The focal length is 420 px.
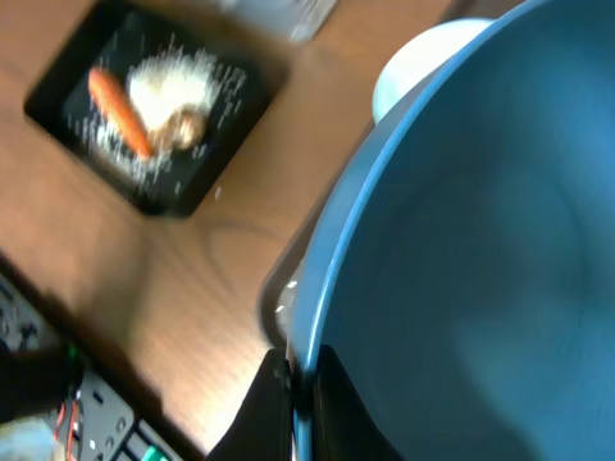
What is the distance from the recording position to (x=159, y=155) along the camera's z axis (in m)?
0.45

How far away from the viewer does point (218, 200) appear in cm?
41.8

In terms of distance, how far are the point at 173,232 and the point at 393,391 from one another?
13.43 inches

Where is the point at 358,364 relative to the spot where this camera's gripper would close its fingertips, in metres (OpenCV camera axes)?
(0.016, 0.005, 0.028)

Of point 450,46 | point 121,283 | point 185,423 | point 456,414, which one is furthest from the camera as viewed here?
point 121,283

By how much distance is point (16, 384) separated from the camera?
13.06 inches

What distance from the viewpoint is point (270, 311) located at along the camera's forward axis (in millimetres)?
375

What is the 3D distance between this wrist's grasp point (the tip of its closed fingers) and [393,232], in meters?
0.06

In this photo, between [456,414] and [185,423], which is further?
[185,423]

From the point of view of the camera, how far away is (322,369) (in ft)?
0.26

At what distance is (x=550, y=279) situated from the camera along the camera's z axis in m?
0.16

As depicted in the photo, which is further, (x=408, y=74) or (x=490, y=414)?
(x=408, y=74)

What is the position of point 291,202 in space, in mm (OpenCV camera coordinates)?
(-15, -26, 394)

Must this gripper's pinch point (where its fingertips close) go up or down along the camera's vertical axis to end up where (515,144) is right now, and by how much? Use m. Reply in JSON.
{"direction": "up", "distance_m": 0.064}

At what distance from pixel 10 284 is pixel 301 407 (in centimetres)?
49.5

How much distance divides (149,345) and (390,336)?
0.34m

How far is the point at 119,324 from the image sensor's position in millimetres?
421

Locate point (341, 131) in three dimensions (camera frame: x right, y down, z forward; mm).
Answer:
(32, -94, 394)

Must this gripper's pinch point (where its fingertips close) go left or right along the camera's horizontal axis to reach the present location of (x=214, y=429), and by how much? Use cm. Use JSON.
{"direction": "left", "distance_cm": 8.1}

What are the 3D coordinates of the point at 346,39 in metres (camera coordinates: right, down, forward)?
(0.039, -0.192, 0.416)

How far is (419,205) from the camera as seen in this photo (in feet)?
0.44

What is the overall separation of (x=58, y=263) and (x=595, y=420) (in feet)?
1.63

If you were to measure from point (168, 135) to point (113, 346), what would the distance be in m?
0.22

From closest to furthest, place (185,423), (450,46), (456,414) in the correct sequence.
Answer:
1. (456,414)
2. (450,46)
3. (185,423)

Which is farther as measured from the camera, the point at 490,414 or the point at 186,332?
the point at 186,332

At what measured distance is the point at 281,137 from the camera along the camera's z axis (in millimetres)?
413

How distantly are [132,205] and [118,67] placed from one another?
185 millimetres
